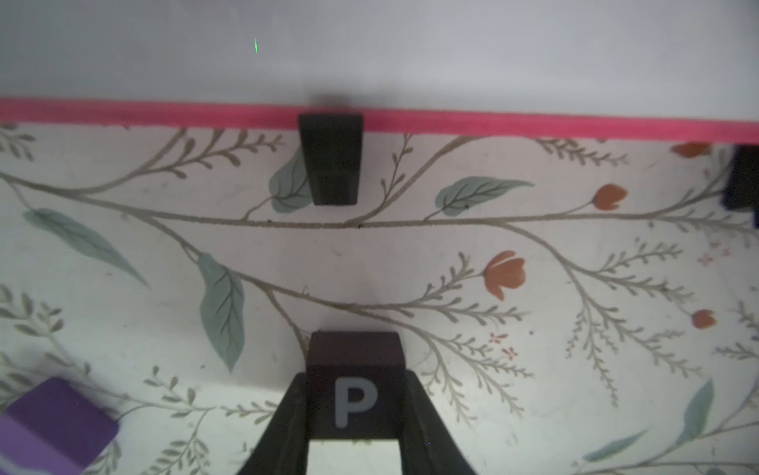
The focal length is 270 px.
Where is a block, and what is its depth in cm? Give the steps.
Location: (354, 361)
Edges: (305, 384), (404, 386)
Size in pixels = sqrt((404 - 305)^2 + (386 - 384)^2) = 99 px
Real size: about 3.0 cm
Depth = focal length * real size / size in pixels = 270 * 3.0 / 99 = 8.2 cm
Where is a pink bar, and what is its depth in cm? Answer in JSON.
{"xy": [61, 111], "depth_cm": 8.3}
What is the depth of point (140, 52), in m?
0.077
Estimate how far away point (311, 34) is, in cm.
7.5
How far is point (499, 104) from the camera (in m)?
0.086
